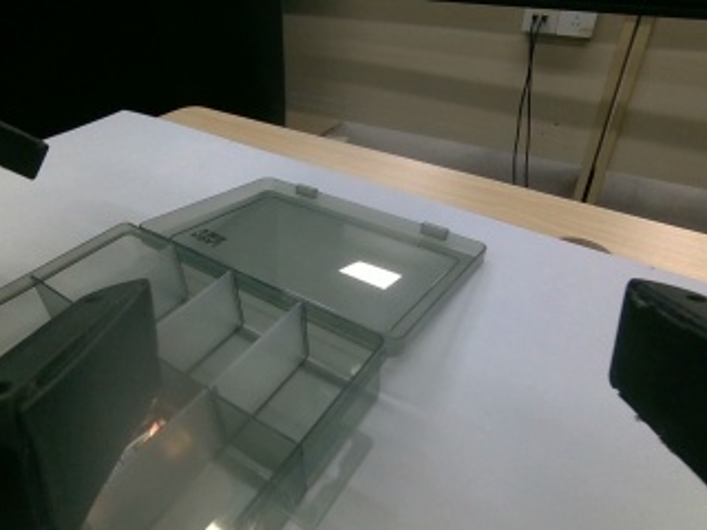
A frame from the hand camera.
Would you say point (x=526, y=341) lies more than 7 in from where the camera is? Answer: Yes
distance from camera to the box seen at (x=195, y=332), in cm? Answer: 25.1
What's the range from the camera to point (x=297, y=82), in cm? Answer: 167.6
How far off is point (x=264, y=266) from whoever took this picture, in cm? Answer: 32.8
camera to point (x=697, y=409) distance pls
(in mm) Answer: 68
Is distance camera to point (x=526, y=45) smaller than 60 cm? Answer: No
